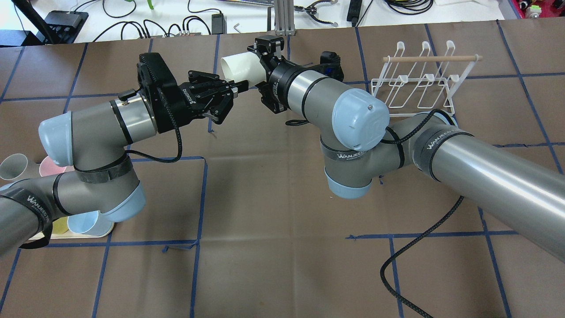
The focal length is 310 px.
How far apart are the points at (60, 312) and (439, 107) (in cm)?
114.1
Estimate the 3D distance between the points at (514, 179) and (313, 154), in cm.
57.3
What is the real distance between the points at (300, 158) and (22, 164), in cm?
77.4
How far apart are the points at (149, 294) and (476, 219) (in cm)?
83.3
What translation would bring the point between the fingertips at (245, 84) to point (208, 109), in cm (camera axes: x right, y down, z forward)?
-6.1, 5.6, -4.4
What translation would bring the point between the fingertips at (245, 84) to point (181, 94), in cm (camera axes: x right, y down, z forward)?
-9.6, 3.8, -8.4
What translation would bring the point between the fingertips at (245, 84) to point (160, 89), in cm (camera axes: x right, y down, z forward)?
-10.4, 4.3, -14.8
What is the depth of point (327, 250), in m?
0.772
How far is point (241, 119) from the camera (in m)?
0.942
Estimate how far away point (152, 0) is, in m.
1.289
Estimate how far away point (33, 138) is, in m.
0.956
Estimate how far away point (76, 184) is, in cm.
49.7
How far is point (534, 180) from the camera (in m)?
0.314
